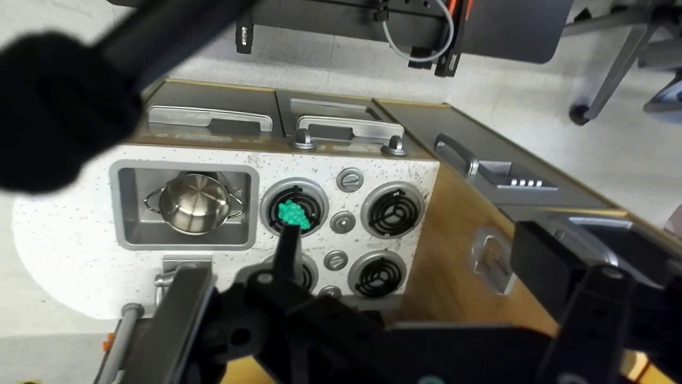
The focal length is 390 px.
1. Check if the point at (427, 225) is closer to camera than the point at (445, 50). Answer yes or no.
no
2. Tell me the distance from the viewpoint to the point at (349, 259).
83.1 centimeters
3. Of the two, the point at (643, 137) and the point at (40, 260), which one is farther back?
the point at (643, 137)
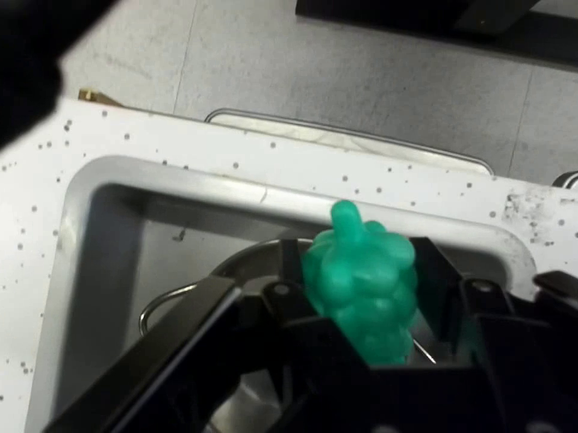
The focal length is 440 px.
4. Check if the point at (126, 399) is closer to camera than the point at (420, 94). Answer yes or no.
yes
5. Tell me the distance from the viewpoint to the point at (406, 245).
14.8 centimeters
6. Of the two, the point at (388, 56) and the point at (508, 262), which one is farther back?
the point at (388, 56)
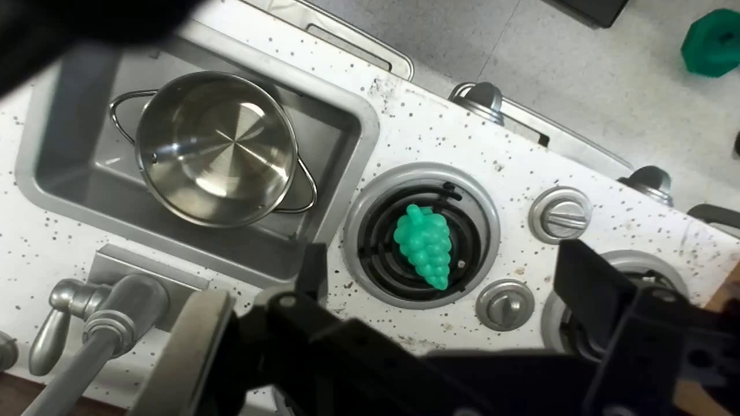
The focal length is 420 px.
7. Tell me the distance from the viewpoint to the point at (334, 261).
36.6 centimeters
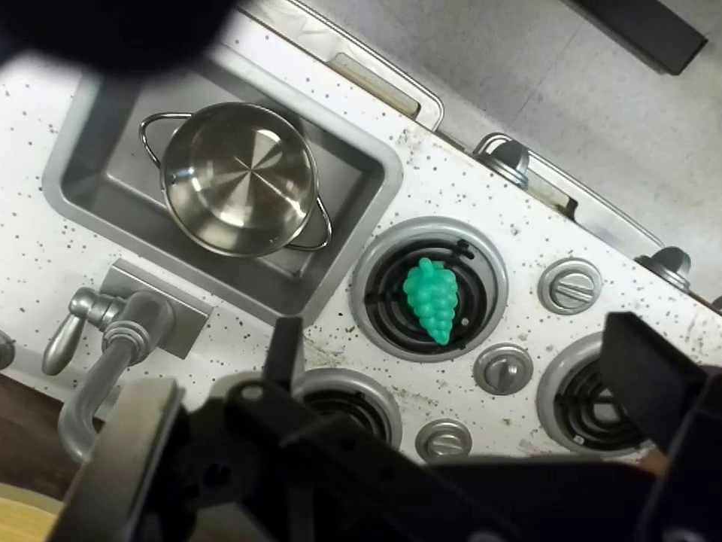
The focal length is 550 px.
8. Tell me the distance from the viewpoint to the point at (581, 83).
95.1 centimeters
